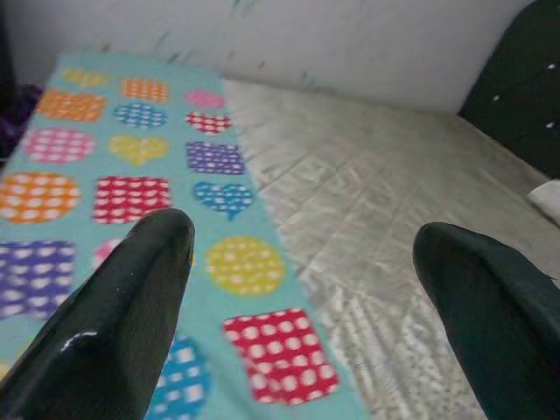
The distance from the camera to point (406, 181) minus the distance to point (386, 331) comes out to 43.8 cm.
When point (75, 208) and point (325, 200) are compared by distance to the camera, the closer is point (75, 208).
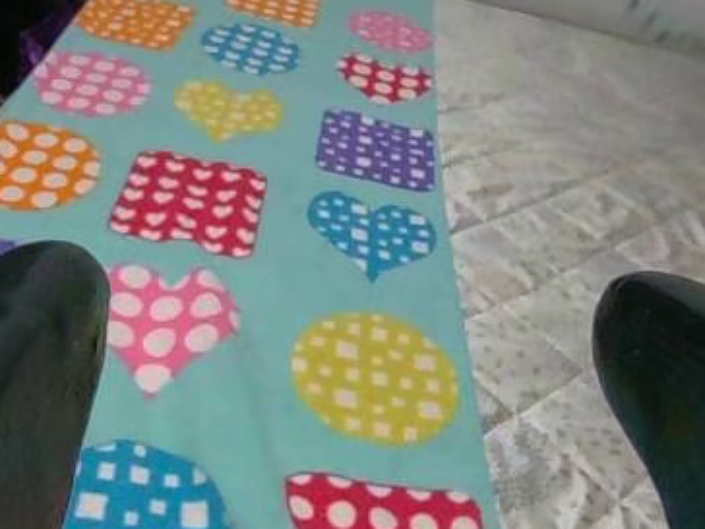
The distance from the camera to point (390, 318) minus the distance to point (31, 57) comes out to -46.3 cm.
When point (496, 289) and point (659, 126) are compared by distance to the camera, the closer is point (496, 289).
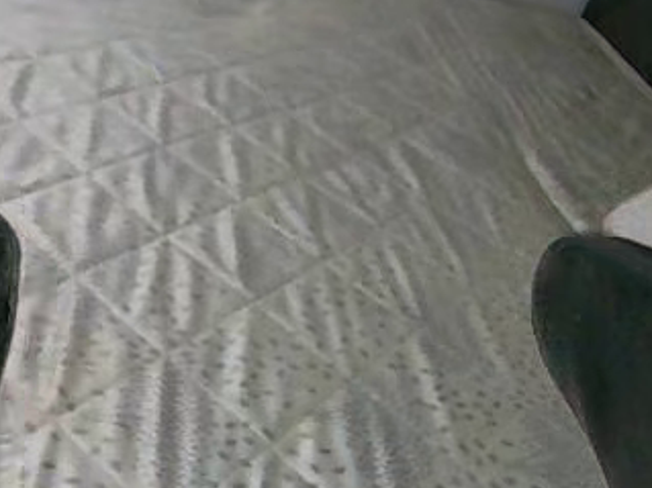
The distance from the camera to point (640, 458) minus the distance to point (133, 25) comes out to -84.6 cm.
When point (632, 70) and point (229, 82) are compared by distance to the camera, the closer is point (229, 82).
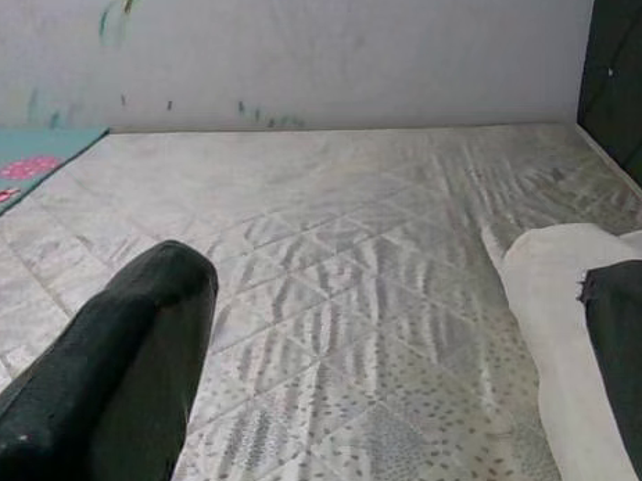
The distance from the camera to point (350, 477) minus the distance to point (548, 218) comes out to -41.0 cm.
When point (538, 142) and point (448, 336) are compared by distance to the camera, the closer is point (448, 336).
